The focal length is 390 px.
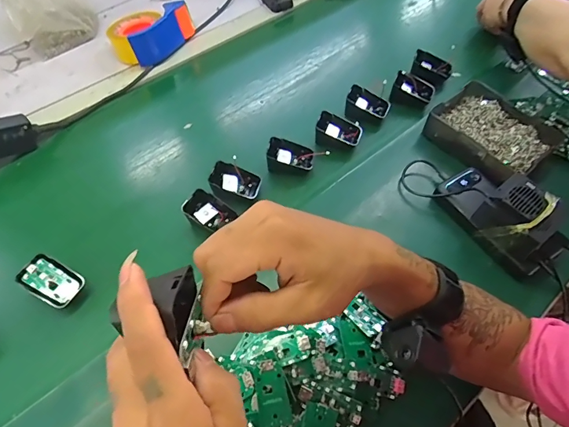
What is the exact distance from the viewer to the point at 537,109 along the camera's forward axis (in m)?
0.632

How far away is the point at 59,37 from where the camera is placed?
77.5 cm

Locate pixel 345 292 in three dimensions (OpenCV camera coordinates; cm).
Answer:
(3.7, 4.8, 23.9)

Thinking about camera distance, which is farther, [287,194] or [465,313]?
[287,194]

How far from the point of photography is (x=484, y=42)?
80.3cm

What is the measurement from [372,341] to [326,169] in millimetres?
260

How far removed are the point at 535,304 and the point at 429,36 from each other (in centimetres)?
69.9

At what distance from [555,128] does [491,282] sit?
0.276 m

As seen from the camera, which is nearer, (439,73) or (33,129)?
(33,129)

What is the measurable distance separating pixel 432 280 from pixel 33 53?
0.871m

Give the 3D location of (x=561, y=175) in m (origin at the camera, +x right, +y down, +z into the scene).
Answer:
(0.415, -0.057, 0.590)

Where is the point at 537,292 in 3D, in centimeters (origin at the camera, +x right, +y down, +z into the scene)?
(32.3, 10.1, 50.2)

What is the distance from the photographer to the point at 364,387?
1.347 ft

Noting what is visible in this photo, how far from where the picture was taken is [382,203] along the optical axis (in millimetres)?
558

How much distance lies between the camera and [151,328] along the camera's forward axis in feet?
0.617

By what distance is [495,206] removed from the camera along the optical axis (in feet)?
1.518

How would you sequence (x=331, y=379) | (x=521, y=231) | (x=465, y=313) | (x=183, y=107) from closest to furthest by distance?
(x=465, y=313) → (x=331, y=379) → (x=521, y=231) → (x=183, y=107)

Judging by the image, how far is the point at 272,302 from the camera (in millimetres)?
227

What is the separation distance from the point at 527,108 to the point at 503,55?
0.744ft

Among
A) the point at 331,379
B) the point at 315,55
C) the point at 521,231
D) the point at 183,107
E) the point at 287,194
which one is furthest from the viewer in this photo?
the point at 183,107

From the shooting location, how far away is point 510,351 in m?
0.348

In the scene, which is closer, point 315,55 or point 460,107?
point 460,107

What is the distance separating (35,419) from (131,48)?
1.952 ft
